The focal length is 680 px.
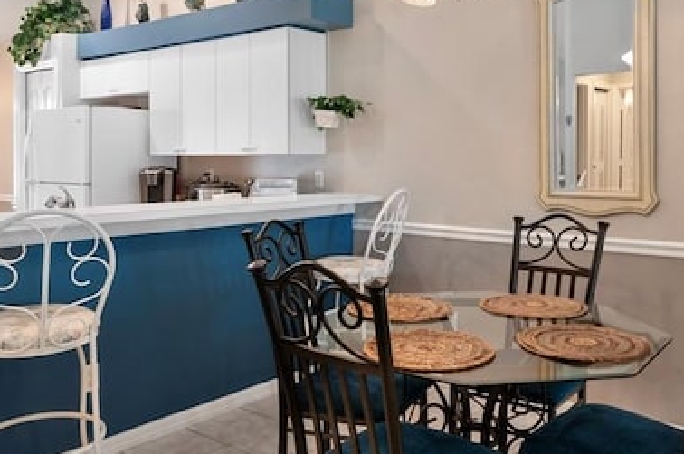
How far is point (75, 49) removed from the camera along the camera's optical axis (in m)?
5.39

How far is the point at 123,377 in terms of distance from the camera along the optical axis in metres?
3.08

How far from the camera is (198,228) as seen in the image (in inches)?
129

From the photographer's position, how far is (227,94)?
443 cm

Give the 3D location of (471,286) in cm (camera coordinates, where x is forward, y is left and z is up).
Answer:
(376, -71, -33)

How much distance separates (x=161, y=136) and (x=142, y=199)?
1.72ft

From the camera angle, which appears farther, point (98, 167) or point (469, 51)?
point (98, 167)

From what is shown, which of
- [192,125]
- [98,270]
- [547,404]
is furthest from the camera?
[192,125]

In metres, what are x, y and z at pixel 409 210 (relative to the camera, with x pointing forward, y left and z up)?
(4.00, -0.40, 0.10)

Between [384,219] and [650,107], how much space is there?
1580 mm

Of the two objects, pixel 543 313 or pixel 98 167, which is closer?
pixel 543 313

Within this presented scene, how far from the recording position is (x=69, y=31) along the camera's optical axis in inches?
212

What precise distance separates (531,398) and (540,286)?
3.32 feet

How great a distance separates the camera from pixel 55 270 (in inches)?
110

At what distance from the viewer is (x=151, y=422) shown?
3194 millimetres

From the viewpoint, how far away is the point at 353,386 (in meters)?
2.34

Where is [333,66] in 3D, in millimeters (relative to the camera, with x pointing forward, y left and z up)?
(4284, 50, 1020)

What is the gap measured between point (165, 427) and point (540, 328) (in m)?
1.88

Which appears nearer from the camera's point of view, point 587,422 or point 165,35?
point 587,422

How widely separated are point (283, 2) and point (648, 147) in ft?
7.28

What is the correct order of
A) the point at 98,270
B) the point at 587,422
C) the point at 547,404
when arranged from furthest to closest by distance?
the point at 98,270 > the point at 547,404 > the point at 587,422

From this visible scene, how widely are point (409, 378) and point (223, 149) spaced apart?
98.3 inches

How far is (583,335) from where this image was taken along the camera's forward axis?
2.10 meters
